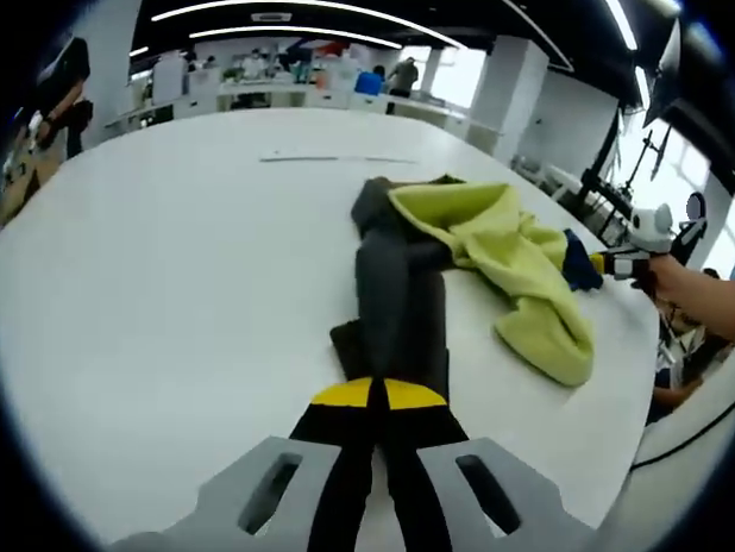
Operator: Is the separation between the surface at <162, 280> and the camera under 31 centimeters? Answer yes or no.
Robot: yes
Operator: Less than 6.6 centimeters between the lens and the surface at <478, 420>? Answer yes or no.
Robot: no
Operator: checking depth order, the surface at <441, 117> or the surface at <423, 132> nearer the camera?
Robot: surface at <423, 132>
